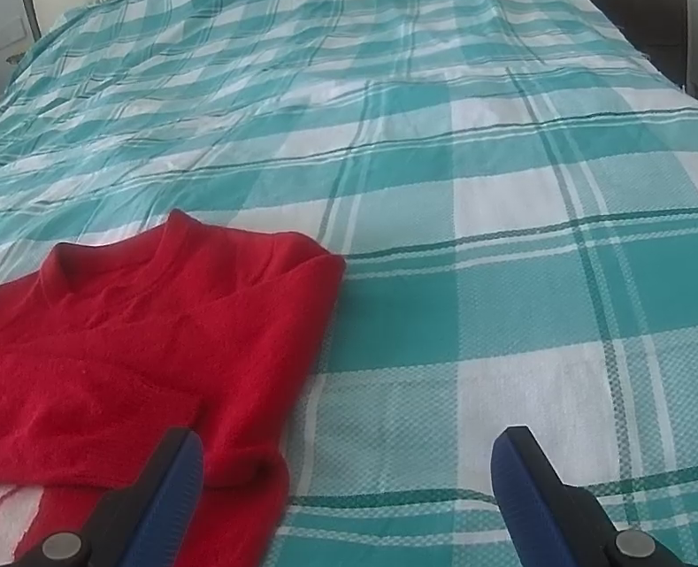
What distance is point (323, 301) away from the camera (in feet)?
0.989

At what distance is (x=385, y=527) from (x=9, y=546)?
0.629ft

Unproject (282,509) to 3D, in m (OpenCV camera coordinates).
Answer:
(-0.030, 0.101, 0.228)

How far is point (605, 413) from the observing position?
0.222 metres

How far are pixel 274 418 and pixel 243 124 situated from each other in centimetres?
47.7

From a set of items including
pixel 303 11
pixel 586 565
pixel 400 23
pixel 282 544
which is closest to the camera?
pixel 586 565

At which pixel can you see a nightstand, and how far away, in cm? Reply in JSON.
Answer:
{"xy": [638, 16], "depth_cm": 119.4}

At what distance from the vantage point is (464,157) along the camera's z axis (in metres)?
0.424

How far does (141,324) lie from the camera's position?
33.9 centimetres

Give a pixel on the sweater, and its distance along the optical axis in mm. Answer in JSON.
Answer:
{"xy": [105, 388], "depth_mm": 289}

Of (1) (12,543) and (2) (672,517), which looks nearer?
(2) (672,517)

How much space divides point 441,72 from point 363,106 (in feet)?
0.420

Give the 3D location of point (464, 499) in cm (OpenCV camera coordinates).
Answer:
(4.9, 9.1, 21.5)

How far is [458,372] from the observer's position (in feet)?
0.872

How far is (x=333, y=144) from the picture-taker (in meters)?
0.517

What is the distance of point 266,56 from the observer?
969 mm

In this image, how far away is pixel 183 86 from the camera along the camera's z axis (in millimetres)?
961

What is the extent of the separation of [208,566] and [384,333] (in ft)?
0.509

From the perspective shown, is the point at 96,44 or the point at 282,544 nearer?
the point at 282,544
